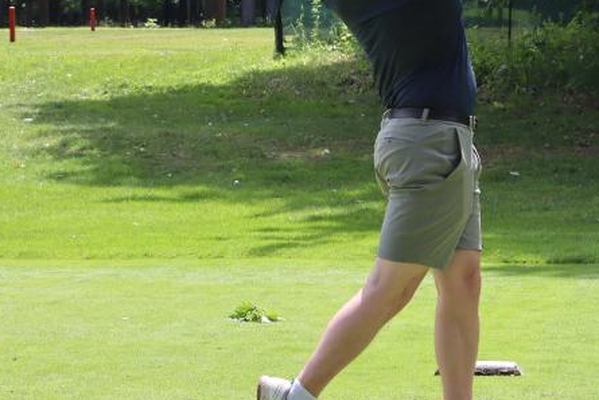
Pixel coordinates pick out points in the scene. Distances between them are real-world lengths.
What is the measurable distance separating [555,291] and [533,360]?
9.13 feet

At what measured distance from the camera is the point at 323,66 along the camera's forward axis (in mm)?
31201

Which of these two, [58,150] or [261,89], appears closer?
[58,150]

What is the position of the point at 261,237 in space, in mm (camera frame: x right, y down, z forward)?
(-337, 339, 15561)

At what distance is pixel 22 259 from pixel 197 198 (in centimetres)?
524

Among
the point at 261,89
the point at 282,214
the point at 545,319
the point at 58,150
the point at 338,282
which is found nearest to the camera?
the point at 545,319

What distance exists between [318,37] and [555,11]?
576 cm

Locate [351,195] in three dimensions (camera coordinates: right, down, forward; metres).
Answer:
(0.58, -0.04, 19.16)

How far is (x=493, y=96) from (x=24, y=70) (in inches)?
397

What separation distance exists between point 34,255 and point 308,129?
10.9 metres

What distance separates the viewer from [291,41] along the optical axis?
117ft

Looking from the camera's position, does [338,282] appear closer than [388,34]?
No

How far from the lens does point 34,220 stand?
56.9 feet

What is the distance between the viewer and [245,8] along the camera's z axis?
67.6 metres

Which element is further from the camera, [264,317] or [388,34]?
[264,317]

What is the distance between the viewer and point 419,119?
556 centimetres

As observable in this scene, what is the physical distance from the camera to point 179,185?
20685 millimetres

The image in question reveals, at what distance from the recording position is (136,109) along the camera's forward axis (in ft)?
92.2

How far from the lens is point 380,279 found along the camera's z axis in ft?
18.6

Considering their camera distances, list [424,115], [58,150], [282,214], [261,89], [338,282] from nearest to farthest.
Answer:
1. [424,115]
2. [338,282]
3. [282,214]
4. [58,150]
5. [261,89]

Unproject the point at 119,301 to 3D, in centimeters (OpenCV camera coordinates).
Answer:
(-102, 57, 992)

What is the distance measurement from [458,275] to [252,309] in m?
3.34

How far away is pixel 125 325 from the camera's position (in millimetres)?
8788
